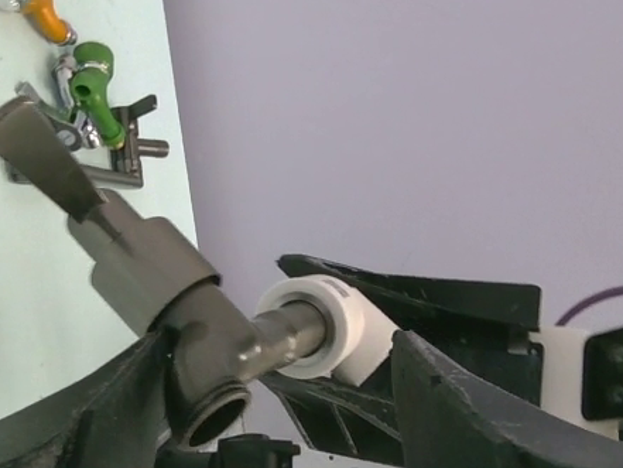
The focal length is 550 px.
So how far is the spot at <236, 67> from the spot at <471, 458> in centimeters? Number only. Answer: 85
I need to know if the spot at <343, 337> is closer than 9.4 cm to the camera. Return a boolean. Answer: false
If I'm looking through this camera, how far away is the spot at <17, 443> in centimeters? Number only. Answer: 7
